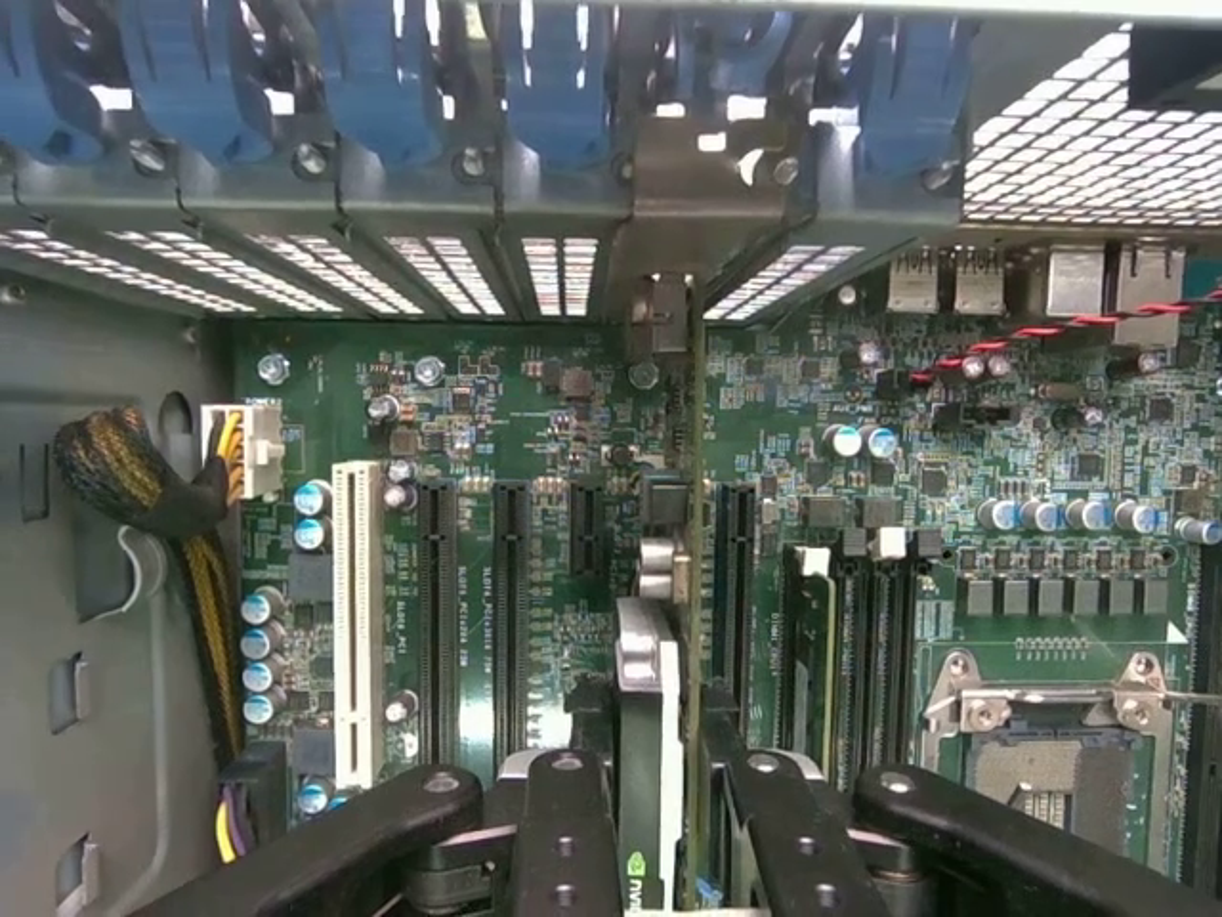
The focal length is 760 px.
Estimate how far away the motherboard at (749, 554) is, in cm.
21.8
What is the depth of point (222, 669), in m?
0.198
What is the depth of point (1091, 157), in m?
0.132
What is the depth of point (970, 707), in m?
0.214
